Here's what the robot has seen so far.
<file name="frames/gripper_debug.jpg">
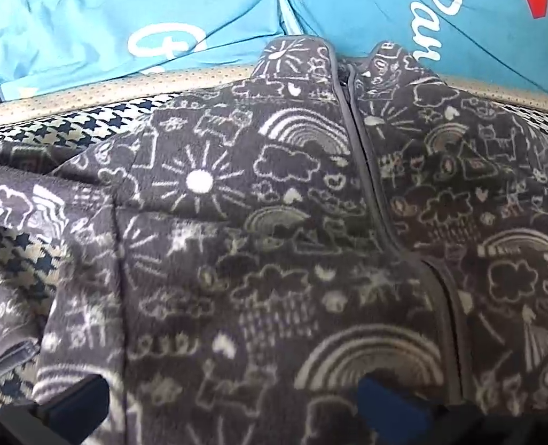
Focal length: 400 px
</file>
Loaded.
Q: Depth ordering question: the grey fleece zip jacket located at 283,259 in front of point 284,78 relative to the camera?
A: Yes
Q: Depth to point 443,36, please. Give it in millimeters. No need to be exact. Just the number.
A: 400
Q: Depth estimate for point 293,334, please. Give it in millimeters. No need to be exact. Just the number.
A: 172
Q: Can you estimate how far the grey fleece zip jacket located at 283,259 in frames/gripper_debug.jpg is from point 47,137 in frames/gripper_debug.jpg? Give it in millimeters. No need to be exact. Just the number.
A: 259
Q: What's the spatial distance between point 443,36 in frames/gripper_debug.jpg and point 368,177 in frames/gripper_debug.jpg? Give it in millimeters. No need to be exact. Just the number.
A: 274
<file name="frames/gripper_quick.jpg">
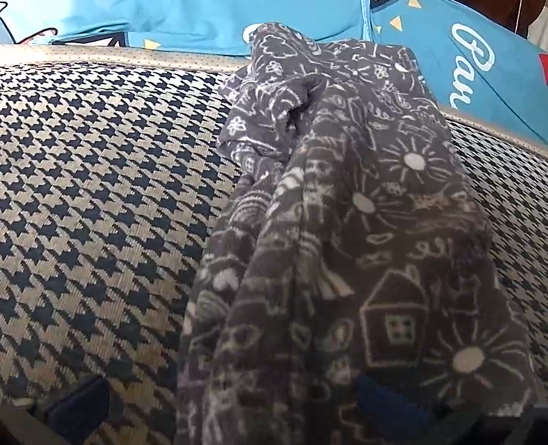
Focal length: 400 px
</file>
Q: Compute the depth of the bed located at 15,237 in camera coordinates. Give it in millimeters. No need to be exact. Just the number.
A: 219
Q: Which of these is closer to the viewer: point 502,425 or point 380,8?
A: point 502,425
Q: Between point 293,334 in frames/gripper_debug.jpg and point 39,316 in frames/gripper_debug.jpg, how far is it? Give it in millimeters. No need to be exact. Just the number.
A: 150
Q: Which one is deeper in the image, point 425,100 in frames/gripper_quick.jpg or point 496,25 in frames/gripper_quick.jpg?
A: point 496,25 in frames/gripper_quick.jpg
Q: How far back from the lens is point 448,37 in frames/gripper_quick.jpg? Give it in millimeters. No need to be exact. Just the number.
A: 504
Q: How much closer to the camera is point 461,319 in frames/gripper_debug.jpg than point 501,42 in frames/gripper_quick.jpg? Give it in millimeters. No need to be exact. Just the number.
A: 338
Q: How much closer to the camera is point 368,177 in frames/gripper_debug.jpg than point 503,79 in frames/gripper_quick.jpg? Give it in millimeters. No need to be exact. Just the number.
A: 269
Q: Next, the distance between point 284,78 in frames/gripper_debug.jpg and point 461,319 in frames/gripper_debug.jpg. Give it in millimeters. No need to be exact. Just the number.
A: 224
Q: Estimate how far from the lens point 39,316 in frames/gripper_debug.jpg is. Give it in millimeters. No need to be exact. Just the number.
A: 200
